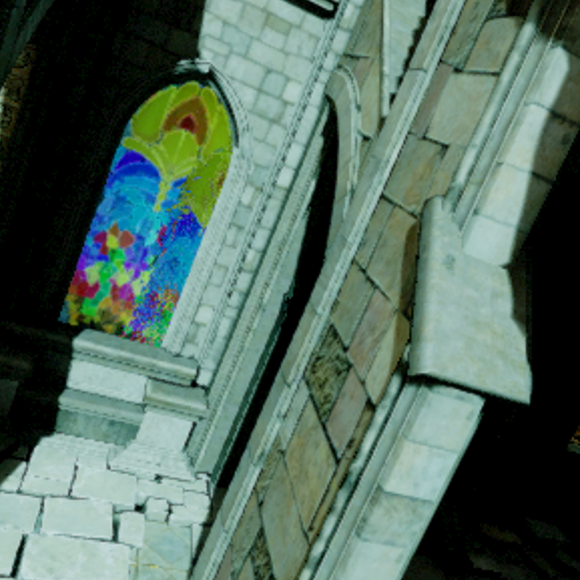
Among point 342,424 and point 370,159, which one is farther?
point 370,159

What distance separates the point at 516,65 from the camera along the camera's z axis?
430cm

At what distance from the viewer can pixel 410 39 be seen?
7.66 meters

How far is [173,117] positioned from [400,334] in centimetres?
1389

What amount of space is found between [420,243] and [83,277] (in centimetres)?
1383

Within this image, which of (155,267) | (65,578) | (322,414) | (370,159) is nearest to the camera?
(322,414)

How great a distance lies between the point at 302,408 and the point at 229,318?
435cm

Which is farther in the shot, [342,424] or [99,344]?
[99,344]

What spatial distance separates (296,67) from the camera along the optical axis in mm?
9411

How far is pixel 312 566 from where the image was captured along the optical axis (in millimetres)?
4998

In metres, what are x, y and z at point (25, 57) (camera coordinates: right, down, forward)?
(-3.24, -2.94, 8.29)

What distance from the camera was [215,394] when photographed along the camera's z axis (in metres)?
10.6

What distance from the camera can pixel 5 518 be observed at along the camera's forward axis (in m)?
8.63

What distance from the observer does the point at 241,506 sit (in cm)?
700

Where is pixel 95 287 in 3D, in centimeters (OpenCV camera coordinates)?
(-484, -12, 1707)

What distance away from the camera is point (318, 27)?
9.25m

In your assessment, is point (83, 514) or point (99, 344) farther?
point (99, 344)

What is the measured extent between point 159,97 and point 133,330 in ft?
19.9

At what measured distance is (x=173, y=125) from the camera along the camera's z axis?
17.3 meters

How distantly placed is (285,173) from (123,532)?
5.51 meters

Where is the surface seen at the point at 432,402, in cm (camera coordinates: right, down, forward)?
(102, 77, 446)

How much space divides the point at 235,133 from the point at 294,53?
1.47 m

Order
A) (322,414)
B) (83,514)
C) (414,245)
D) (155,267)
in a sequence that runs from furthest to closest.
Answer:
(155,267), (83,514), (322,414), (414,245)
